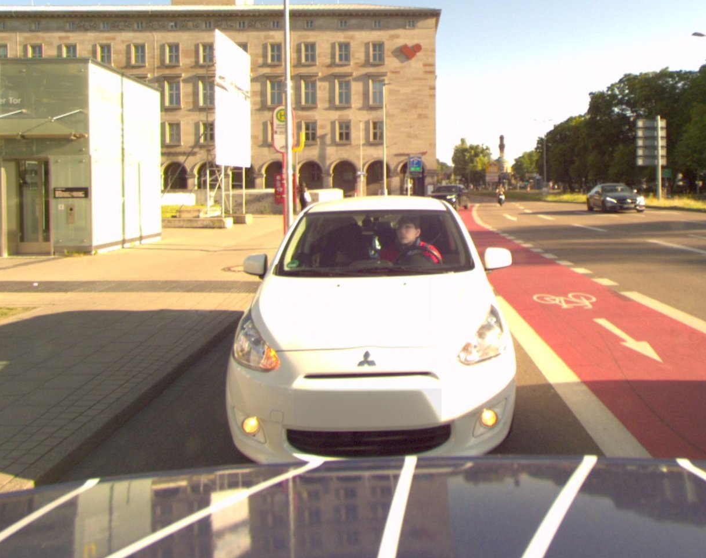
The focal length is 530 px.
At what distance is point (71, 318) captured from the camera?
7.21 meters

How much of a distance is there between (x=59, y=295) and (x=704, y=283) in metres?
9.82

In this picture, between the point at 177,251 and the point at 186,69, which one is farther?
the point at 186,69

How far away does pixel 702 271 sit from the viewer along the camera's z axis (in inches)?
348

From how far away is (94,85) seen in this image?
11.7 metres

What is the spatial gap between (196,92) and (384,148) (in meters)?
20.4

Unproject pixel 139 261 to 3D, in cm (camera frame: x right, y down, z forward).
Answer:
(-447, -46, 1204)

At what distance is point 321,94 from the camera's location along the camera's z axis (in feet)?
177

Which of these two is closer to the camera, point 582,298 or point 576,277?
point 582,298

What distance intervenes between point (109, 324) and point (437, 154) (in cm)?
5056

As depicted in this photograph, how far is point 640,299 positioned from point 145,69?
58.9 metres

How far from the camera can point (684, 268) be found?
9290 mm

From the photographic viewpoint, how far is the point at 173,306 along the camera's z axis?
7.59m

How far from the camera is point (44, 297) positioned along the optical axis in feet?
27.6

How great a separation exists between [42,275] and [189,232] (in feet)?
28.3

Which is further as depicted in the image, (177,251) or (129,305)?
(177,251)

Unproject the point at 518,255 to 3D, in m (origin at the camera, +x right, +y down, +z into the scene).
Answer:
(3.85, -0.56, 11.89)

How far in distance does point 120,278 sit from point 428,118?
158 ft

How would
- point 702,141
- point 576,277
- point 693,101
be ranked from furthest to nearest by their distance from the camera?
point 693,101 → point 702,141 → point 576,277

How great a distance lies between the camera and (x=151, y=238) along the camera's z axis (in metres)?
14.9

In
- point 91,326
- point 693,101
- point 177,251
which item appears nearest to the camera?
point 91,326

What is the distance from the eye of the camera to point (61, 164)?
11860 millimetres

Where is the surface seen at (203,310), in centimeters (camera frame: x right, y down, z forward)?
(-190, 36, 738)
